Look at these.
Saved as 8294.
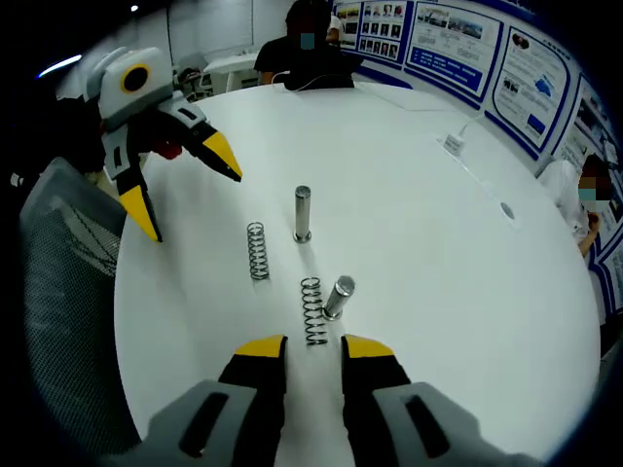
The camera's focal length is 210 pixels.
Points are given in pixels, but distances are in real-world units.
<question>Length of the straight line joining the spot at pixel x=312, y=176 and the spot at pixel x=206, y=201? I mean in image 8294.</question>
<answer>130 millimetres</answer>
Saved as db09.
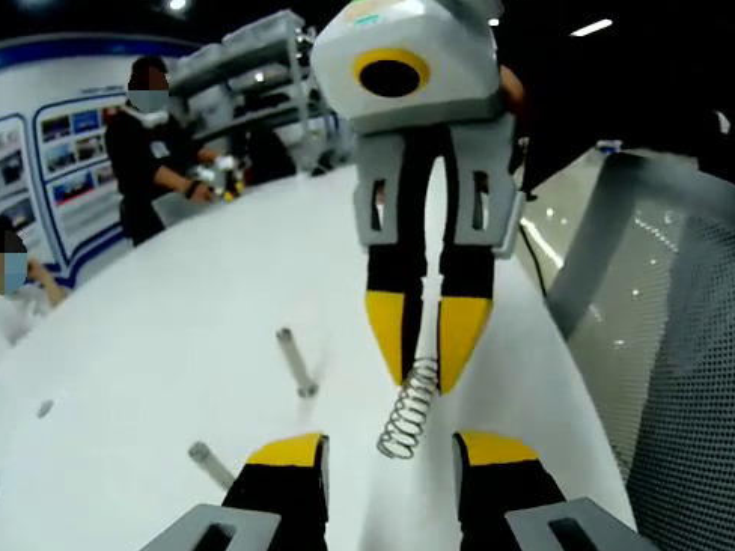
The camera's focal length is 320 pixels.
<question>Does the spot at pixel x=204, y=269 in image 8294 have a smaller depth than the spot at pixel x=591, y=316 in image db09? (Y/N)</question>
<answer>Y</answer>
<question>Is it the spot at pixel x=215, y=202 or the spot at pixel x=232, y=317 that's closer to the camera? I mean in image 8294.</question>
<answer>The spot at pixel x=232, y=317</answer>
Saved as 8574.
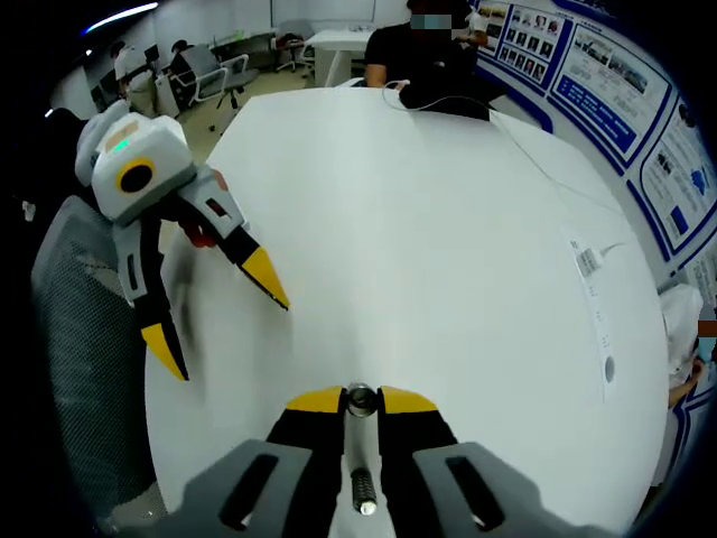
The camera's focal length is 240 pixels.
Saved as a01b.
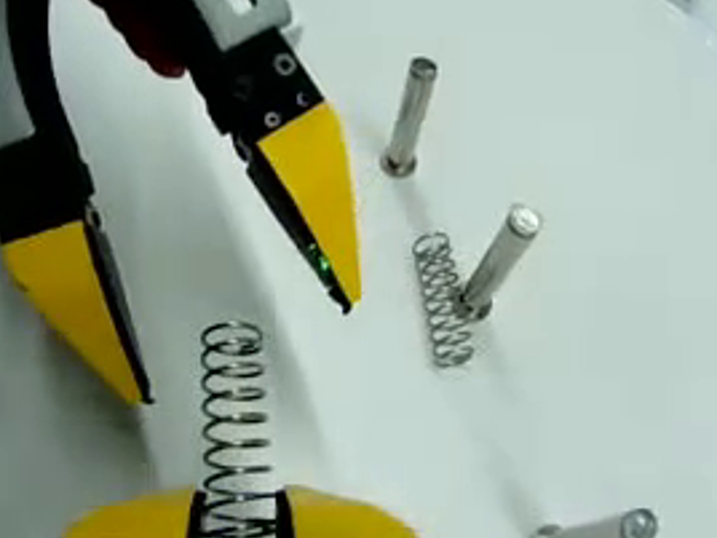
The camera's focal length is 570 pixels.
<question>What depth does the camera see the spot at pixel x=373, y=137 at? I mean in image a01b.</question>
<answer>264 millimetres</answer>
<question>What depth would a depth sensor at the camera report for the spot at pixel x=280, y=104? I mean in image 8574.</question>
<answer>381 millimetres</answer>
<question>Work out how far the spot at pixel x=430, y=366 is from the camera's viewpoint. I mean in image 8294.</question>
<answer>127 millimetres</answer>
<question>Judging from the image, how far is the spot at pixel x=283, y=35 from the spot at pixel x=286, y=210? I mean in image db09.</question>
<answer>1784 millimetres</answer>
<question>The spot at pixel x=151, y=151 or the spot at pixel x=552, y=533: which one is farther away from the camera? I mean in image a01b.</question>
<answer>The spot at pixel x=151, y=151</answer>
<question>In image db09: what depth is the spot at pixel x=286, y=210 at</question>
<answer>859 millimetres</answer>
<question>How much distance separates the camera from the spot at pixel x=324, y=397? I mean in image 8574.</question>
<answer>88 millimetres</answer>
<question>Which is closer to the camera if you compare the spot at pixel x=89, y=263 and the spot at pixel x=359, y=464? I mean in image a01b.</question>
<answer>The spot at pixel x=89, y=263</answer>
